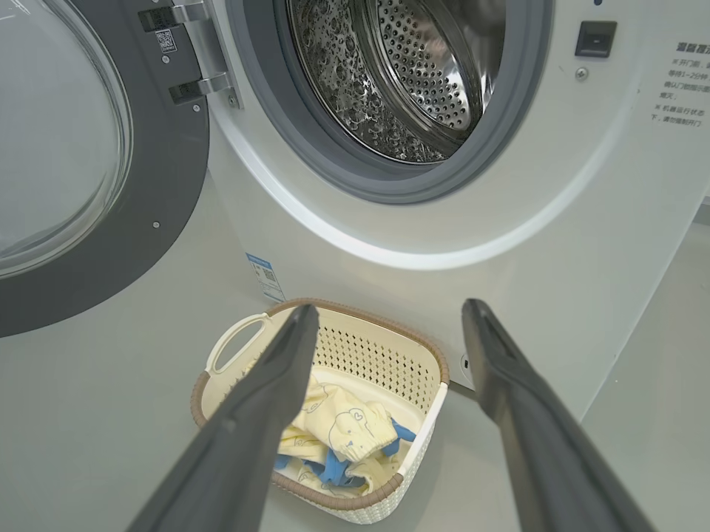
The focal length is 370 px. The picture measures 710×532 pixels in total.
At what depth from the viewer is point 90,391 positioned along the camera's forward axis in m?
0.655

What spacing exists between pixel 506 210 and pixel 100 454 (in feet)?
2.122

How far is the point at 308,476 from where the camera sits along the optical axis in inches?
16.97

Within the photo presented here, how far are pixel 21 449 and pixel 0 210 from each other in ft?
1.422

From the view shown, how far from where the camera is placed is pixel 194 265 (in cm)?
89.9

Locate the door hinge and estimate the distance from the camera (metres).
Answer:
[211,44], 0.417 metres

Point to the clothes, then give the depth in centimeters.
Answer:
(340,428), 38.6 centimeters

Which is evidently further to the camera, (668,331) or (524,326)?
(668,331)

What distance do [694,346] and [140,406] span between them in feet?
2.940

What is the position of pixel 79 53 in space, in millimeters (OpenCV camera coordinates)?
(-252, -195, 348)

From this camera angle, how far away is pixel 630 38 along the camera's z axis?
20.3cm

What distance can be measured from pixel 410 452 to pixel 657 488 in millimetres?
334

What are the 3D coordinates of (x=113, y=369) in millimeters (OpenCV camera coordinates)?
(-428, 184, 686)

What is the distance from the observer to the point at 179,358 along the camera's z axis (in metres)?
0.678

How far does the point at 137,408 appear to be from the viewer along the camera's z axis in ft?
2.002

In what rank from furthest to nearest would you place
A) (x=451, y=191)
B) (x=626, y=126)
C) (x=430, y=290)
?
(x=430, y=290)
(x=451, y=191)
(x=626, y=126)

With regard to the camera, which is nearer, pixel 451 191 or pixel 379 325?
pixel 451 191

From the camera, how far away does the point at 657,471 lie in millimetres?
415

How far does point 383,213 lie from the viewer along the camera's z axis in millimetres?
436
